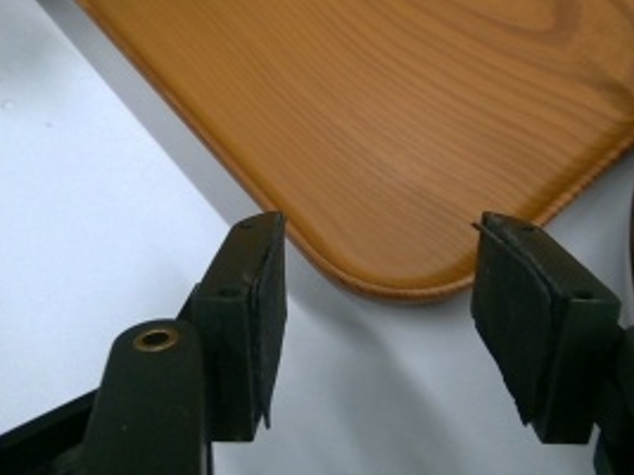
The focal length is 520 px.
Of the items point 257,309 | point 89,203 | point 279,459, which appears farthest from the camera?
point 89,203

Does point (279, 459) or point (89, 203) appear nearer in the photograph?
point (279, 459)

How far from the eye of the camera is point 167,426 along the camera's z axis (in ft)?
0.181

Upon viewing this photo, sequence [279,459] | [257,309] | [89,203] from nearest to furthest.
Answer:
1. [257,309]
2. [279,459]
3. [89,203]

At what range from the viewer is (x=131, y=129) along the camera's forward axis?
16.6 centimetres

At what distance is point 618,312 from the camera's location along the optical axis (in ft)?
0.222

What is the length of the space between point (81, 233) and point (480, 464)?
12.4 centimetres

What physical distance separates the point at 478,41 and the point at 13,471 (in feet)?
0.572

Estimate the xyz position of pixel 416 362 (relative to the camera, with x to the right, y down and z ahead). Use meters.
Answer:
(0.026, 0.032, 0.134)

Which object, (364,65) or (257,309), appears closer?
(257,309)

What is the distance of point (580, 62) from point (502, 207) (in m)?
0.065

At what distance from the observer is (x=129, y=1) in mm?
187

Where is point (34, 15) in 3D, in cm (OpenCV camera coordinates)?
(-10.1, -8.0, 18.7)

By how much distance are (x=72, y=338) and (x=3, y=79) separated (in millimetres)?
96

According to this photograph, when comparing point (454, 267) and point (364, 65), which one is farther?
point (364, 65)

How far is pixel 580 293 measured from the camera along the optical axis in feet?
0.229

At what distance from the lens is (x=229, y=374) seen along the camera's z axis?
0.238ft

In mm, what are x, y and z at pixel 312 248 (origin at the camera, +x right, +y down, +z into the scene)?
(-1, 3, 134)

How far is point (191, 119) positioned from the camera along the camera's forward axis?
15.5 cm

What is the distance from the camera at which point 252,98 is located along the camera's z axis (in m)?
0.168

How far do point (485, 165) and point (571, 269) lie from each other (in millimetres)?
85

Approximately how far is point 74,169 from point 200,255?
0.165ft

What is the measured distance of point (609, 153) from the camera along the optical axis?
0.146m
